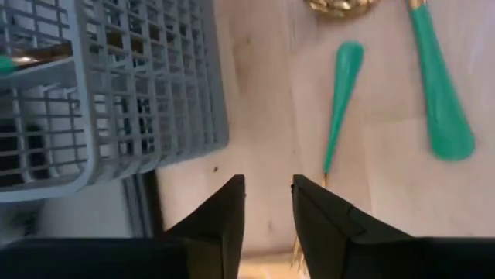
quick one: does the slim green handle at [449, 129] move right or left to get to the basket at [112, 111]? left
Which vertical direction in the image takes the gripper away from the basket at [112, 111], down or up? down
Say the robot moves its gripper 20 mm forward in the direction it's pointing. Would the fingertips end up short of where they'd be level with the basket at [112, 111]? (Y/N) Y
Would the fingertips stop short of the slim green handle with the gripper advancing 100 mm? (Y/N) N
